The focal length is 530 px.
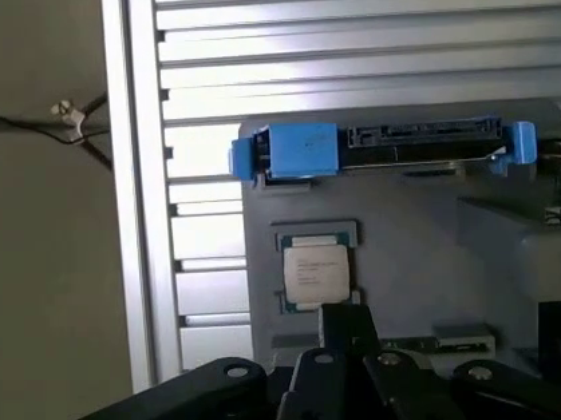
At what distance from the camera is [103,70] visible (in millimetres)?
1153

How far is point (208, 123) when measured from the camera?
35.4cm

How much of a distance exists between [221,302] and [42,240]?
0.994 m

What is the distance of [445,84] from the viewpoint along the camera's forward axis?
0.341 m

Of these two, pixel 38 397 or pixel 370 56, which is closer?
pixel 370 56

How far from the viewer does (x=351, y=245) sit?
1.109 ft

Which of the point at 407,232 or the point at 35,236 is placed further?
the point at 35,236

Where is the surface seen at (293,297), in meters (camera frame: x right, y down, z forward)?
(0.009, 0.055, 0.340)

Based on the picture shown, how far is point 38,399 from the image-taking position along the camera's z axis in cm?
127.7

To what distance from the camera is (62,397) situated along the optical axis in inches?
50.07

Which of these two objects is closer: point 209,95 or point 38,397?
point 209,95

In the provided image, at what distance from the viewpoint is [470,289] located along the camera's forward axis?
349 millimetres

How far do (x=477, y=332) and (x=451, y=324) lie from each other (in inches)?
0.73

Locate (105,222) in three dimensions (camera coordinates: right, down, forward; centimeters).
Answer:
(-39.4, 2.7, 120.6)

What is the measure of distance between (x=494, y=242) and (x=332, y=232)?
4.21 inches

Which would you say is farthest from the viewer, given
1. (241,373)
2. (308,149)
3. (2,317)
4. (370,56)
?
(2,317)

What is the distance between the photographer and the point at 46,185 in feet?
3.961

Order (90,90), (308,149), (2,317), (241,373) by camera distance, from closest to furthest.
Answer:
(241,373)
(308,149)
(90,90)
(2,317)

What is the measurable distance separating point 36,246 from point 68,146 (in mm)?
243

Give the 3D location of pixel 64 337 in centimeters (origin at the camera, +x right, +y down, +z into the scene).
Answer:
(-49.5, 29.3, 125.1)

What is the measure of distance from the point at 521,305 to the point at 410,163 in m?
0.202

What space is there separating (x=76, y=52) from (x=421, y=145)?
3.715 ft

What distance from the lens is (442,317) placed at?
0.353m
